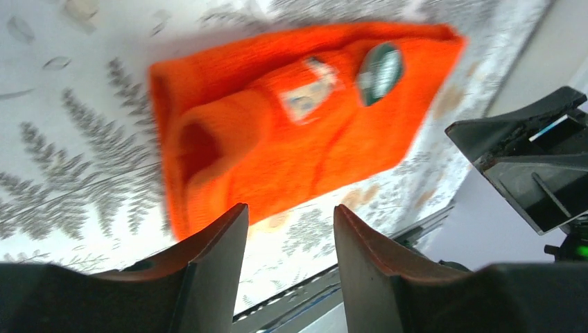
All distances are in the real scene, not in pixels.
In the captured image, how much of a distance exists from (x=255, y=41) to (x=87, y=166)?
0.090 m

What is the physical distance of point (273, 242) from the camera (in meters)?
0.266

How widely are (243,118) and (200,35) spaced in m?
0.041

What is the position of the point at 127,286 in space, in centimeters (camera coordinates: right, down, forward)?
(-2.5, 1.7, 4.4)

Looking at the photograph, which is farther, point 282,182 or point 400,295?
point 282,182

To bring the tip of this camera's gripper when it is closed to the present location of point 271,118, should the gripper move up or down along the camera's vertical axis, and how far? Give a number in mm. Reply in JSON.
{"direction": "up", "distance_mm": 43}

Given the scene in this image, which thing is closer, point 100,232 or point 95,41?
point 95,41

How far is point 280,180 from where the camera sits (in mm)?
198

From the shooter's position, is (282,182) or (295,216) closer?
(282,182)

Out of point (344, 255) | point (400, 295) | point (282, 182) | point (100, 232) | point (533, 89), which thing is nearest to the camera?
point (400, 295)

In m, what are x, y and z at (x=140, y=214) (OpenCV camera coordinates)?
(-0.081, 0.024, 0.156)

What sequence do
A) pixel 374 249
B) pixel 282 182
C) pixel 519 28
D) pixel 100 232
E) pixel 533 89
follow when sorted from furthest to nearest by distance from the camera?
pixel 533 89
pixel 519 28
pixel 282 182
pixel 100 232
pixel 374 249

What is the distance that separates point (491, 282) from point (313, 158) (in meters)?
0.171

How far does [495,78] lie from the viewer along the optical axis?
457 millimetres

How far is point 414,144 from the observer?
14.46 inches

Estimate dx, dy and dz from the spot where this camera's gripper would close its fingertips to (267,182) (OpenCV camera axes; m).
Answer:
(-0.015, -0.011, 0.041)

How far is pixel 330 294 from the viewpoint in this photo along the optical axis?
0.456 m

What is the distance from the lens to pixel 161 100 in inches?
4.93

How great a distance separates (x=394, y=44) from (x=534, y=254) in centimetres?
72.1

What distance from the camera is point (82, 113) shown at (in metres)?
0.114

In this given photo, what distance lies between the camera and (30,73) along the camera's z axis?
0.320 feet

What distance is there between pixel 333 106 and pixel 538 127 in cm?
21.0

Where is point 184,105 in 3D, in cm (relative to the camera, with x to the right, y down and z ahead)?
(-4.6, -2.6, 12.3)

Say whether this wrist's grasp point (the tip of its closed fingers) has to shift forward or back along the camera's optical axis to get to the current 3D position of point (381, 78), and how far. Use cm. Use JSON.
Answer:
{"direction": "forward", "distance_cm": 3.8}

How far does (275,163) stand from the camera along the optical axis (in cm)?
18.3

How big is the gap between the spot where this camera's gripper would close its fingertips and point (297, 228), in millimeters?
138

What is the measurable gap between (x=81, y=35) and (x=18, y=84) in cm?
2.6
